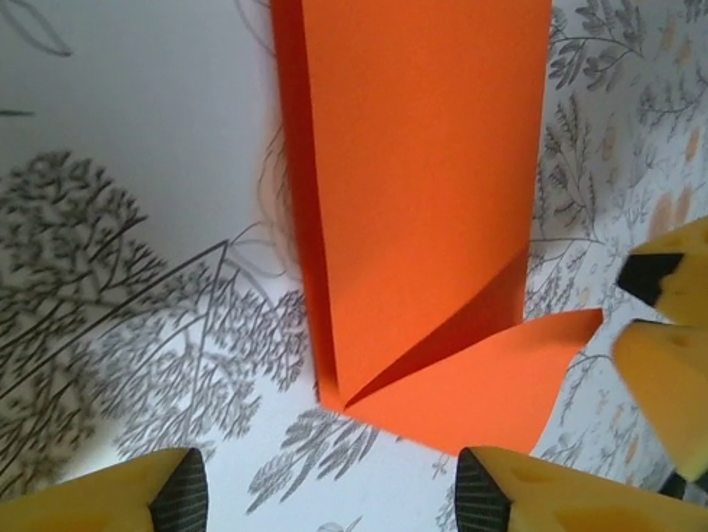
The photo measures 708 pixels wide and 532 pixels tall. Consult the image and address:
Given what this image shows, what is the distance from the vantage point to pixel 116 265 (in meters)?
0.091

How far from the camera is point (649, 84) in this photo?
258 mm

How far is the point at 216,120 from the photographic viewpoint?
10.0 cm

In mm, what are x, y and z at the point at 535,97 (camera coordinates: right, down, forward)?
(55, -51, 174)

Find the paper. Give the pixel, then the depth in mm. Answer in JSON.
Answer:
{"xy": [429, 136], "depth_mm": 138}

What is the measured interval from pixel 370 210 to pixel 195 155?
0.146ft

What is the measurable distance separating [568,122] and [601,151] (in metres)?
0.038

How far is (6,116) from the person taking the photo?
75 millimetres

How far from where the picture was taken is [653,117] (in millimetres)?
271

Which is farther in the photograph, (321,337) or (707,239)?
(707,239)

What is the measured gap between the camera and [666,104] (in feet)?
0.923

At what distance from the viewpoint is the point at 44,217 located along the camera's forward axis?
0.267ft

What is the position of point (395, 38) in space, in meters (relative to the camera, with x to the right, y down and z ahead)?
(0.009, -0.049, 0.122)

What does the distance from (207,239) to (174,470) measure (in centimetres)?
4.3

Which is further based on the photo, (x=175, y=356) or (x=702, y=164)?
(x=702, y=164)

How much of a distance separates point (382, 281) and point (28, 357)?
0.079 m

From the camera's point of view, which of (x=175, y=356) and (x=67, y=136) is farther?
(x=175, y=356)

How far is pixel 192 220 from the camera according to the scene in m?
0.100
